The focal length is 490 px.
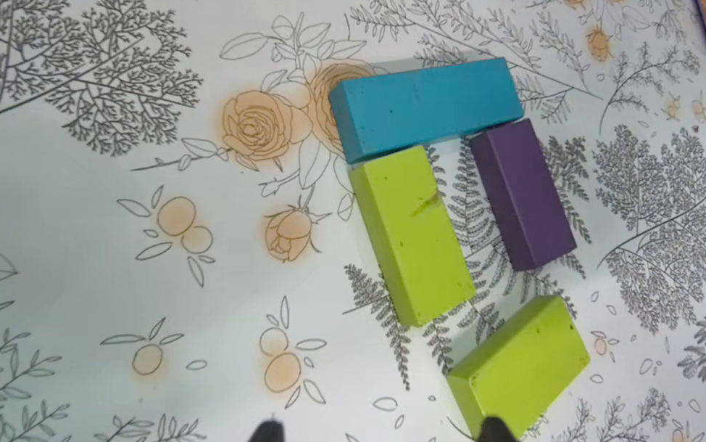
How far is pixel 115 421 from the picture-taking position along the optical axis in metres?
0.152

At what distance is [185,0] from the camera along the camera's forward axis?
0.587 ft

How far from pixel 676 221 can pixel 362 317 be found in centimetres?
20.7

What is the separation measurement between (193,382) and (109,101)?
90 millimetres

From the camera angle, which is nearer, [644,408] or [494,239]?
[494,239]

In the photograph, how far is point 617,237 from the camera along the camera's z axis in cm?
25.4

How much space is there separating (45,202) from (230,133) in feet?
0.199

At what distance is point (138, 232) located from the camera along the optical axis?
0.161 metres

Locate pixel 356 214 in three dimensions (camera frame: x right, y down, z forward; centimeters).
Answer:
(0.2, -0.3, 19.5)

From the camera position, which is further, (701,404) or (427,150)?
(701,404)

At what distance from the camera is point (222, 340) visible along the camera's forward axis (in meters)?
0.167

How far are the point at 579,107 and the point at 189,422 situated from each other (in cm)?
23.2

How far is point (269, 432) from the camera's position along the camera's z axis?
94 mm

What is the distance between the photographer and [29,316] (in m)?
0.147

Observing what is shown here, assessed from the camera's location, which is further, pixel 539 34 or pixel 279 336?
pixel 539 34

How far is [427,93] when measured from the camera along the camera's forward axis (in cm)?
20.1

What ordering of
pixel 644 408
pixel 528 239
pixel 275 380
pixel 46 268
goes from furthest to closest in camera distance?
pixel 644 408
pixel 528 239
pixel 275 380
pixel 46 268

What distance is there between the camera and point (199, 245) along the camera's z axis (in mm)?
169

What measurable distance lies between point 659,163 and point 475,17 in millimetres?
142

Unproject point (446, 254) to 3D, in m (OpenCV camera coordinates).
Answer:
(0.037, 0.011, 0.191)

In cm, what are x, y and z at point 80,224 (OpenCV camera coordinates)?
(-8.3, 0.0, 15.5)

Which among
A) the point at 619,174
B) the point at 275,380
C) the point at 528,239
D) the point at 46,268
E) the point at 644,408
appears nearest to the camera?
the point at 46,268

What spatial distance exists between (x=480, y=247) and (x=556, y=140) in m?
0.077
